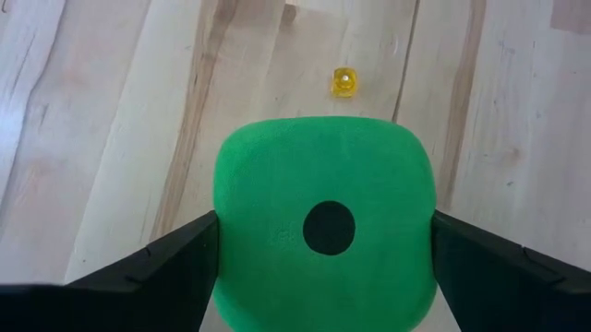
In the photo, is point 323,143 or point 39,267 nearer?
point 323,143

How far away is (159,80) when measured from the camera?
0.192 m

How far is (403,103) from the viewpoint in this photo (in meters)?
0.190

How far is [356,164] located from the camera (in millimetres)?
99

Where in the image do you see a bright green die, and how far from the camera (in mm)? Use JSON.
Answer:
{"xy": [323, 230], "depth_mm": 97}

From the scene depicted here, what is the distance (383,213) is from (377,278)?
0.021m

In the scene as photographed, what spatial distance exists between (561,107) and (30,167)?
1.113 ft

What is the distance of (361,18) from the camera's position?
0.646 feet

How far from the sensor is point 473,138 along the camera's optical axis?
0.187m

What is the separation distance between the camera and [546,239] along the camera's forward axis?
0.590 ft

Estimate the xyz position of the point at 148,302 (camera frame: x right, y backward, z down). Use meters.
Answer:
(-0.031, -0.060, 0.027)

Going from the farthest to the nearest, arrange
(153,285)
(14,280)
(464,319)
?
(14,280) → (464,319) → (153,285)

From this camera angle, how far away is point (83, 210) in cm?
18.2

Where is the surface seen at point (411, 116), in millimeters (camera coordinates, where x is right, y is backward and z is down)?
(72, -189, -33)

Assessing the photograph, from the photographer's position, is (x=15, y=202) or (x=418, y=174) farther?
(x=15, y=202)

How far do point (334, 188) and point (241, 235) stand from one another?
3.4cm

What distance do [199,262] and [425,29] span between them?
197mm

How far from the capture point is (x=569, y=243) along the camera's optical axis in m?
0.179
